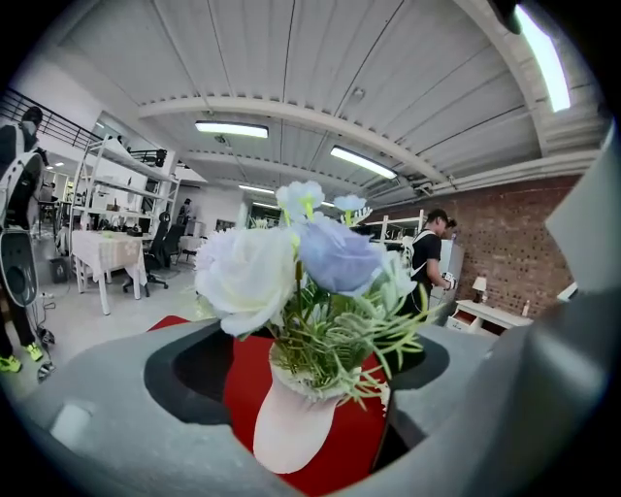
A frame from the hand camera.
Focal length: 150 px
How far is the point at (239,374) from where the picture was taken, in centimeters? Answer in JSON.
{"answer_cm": 26.3}
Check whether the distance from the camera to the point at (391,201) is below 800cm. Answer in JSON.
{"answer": true}
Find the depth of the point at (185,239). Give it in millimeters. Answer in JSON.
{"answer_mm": 2687}
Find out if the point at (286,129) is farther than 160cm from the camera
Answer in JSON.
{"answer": true}
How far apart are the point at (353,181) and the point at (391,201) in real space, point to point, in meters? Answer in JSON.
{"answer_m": 1.179}
